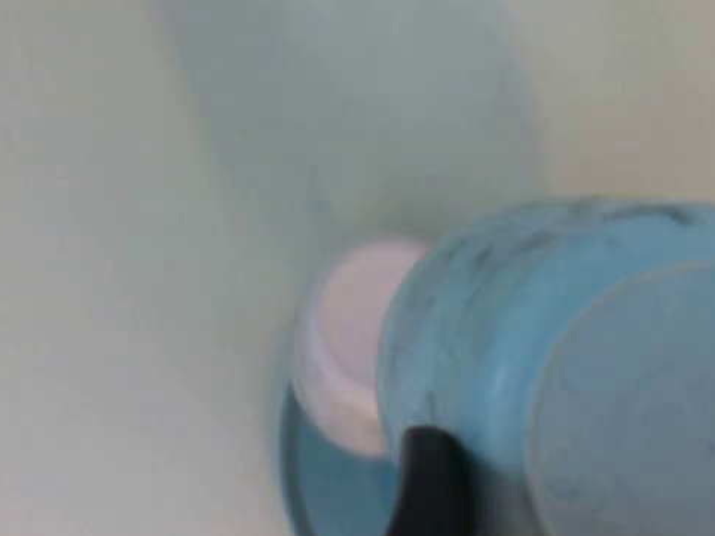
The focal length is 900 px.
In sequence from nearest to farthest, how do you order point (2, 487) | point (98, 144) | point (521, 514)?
point (521, 514) → point (2, 487) → point (98, 144)

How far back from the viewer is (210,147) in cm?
48.6

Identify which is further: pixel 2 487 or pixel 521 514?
pixel 2 487

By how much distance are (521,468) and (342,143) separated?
395 millimetres

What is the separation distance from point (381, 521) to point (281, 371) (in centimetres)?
8.6

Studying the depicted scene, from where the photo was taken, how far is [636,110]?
1.617 feet

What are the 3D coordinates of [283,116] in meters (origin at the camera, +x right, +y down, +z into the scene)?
(-0.041, -0.083, 0.491)

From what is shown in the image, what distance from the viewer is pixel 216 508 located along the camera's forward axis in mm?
433

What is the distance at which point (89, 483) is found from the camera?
1.427 feet

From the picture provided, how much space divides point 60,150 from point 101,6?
0.088 metres

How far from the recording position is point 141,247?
0.468 m

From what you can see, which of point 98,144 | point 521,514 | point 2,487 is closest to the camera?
point 521,514

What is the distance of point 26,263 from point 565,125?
294 mm

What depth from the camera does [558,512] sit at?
0.336ft

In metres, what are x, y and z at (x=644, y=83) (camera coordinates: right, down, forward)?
(0.155, -0.100, 0.496)

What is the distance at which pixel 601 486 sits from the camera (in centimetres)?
10.4

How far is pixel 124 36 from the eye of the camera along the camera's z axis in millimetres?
500

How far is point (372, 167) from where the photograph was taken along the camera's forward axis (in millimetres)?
485

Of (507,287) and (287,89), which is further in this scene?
(287,89)

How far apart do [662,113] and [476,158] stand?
103 millimetres

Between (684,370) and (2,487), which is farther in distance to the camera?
(2,487)

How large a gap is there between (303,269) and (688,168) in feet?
0.691

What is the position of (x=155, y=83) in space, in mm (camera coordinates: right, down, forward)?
(-112, -102, 494)
